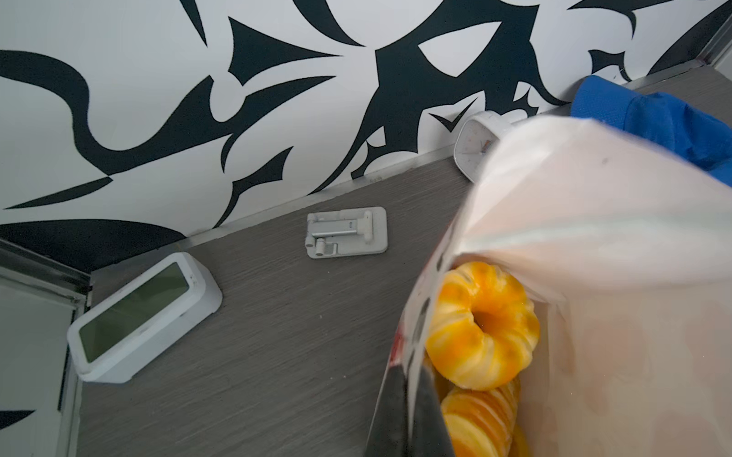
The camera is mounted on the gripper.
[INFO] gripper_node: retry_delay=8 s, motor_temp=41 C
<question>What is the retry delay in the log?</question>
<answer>The retry delay is 8 s.</answer>
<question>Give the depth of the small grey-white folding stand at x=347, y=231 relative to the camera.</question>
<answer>around 420 mm</answer>
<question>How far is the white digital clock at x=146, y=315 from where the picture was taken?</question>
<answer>around 381 mm</answer>
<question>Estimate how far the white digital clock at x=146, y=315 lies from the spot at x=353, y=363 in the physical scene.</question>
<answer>around 237 mm</answer>
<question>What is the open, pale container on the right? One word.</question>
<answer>Bag</answer>
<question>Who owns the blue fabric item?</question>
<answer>The photo doesn't show who owns it, so I can't tell.</answer>
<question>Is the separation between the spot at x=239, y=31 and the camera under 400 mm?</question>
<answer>yes</answer>
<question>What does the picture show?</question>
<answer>An open bag holding golden-yellow bread-like items sits on a grey surface, with a white device with a screen, a small folding stand and blue fabric nearby, against a black-and-white patterned wall.</answer>
